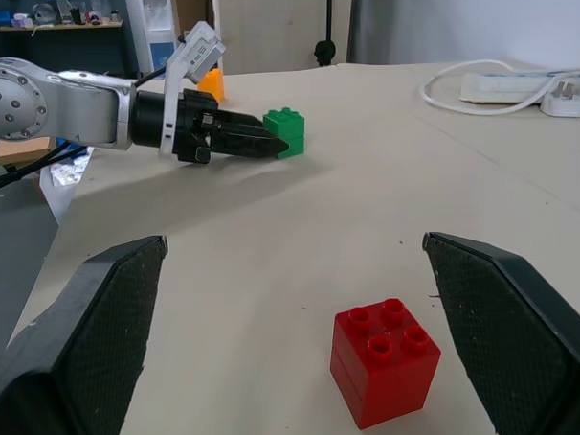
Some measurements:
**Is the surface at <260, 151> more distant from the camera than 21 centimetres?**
yep

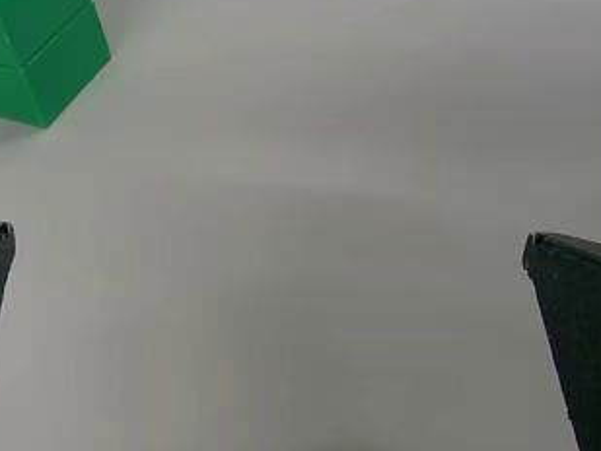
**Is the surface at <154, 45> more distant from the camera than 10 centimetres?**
yep

